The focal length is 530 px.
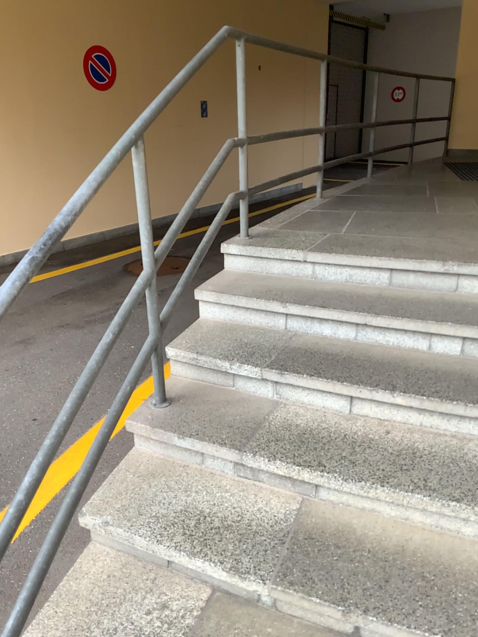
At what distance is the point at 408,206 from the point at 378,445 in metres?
2.03

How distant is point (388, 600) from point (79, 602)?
86cm

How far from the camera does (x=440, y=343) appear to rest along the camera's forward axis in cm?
202

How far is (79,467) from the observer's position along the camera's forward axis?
159 cm

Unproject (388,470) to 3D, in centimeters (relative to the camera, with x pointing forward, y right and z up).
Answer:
(160, 46, -48)

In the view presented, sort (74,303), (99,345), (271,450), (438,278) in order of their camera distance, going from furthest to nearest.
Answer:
(74,303) → (438,278) → (271,450) → (99,345)

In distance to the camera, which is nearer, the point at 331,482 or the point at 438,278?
the point at 331,482

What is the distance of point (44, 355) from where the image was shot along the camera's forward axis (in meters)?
3.52

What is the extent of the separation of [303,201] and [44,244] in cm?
238

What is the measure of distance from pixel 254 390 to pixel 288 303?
16.7 inches

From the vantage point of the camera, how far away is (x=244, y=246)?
2559 mm

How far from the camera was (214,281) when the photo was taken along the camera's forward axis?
2455 millimetres

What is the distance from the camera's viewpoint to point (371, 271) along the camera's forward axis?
234 cm

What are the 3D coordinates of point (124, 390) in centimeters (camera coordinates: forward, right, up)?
(177, -38, -27)

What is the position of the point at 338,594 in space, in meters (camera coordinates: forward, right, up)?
(1.36, 0.26, -0.73)

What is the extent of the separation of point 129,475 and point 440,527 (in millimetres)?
1016

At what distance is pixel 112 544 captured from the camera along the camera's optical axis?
1.68 metres

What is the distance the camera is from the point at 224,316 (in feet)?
7.70

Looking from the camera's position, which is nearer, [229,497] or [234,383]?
[229,497]

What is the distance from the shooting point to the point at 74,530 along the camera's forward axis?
167cm

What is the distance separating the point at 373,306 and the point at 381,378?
40cm

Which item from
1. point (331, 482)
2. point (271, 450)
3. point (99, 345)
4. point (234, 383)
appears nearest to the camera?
point (99, 345)

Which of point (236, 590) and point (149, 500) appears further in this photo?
point (149, 500)
